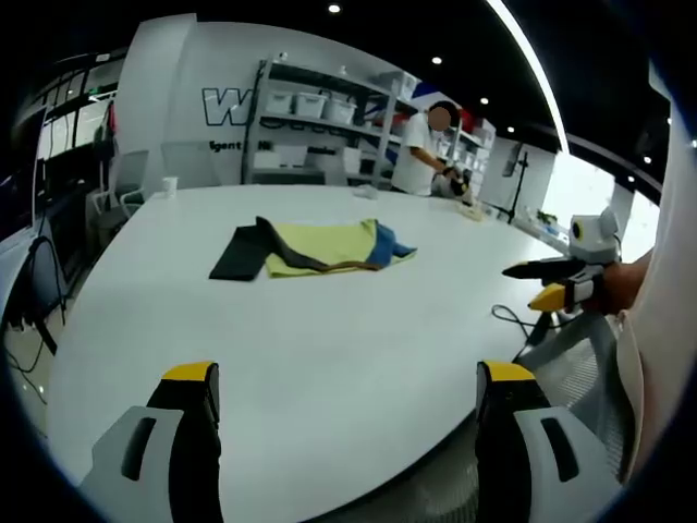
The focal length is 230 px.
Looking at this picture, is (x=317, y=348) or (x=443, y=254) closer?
(x=317, y=348)

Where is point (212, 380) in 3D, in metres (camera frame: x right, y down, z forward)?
(-0.060, 0.051, 0.076)

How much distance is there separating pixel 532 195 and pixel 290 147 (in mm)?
5291

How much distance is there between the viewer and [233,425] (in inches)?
6.20

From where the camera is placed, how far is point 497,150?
168.33 inches

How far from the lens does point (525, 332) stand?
0.360 meters

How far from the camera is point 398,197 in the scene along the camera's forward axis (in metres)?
1.390

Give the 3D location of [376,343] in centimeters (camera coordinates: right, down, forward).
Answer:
(3.2, 11.2, 30.1)

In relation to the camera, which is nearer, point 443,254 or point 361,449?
point 361,449

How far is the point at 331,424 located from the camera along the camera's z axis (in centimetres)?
18.7

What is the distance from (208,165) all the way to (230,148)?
1.311 metres

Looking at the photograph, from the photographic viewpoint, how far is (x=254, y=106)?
197.8 centimetres

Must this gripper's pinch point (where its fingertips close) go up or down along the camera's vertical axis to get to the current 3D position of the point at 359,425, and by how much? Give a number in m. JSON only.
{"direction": "down", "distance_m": 0.114}

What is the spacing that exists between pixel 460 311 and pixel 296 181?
242.7cm

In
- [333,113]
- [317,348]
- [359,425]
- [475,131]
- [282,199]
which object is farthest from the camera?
[475,131]

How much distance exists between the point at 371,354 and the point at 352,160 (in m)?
2.595

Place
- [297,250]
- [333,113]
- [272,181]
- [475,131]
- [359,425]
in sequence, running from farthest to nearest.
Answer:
[475,131] > [272,181] > [333,113] > [297,250] > [359,425]

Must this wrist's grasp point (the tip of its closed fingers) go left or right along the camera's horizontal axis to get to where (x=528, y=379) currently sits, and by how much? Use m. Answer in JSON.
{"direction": "right", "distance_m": 0.084}

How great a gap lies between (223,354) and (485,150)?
216.25 inches

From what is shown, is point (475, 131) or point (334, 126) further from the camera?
point (475, 131)

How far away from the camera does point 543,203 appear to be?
3904mm

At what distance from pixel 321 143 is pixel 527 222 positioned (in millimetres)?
3058

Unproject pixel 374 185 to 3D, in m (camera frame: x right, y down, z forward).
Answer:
(0.258, -0.912, 2.682)

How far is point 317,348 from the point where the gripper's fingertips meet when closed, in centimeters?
16.8

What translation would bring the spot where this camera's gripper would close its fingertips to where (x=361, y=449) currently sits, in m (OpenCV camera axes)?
(0.010, 0.128, 0.041)

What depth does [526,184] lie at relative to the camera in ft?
13.644

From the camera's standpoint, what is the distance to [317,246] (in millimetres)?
523
